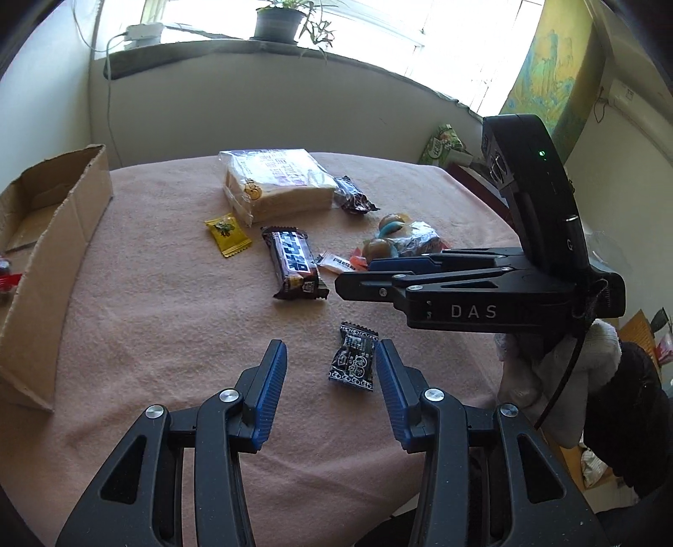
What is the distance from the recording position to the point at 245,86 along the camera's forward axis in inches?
20.08

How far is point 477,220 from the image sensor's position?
37.4 cm

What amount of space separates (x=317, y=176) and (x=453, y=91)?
2137 mm

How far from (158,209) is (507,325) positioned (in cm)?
29.1

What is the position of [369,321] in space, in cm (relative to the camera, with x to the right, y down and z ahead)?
(2.8, 3.1, 18.9)

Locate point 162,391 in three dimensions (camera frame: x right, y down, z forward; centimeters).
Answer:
(-9.6, 6.3, 11.4)

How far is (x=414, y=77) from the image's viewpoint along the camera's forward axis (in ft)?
4.41

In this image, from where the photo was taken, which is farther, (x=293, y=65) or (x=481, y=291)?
(x=293, y=65)

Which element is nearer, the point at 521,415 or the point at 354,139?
the point at 521,415

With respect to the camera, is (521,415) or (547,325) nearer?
(521,415)

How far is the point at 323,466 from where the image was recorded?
0.11 metres

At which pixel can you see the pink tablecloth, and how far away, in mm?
[177,320], 147 mm

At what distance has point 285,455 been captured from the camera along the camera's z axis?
113mm

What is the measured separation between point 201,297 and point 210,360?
5.1cm

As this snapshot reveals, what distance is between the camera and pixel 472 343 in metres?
0.20

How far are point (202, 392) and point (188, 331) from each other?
1.65 inches

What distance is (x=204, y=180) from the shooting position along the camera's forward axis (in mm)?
260

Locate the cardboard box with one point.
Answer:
(55, 248)

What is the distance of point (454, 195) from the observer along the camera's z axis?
1.385 ft

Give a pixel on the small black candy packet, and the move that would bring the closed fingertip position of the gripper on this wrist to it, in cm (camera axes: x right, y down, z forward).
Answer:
(353, 360), offset (1.4, 1.5, 2.3)
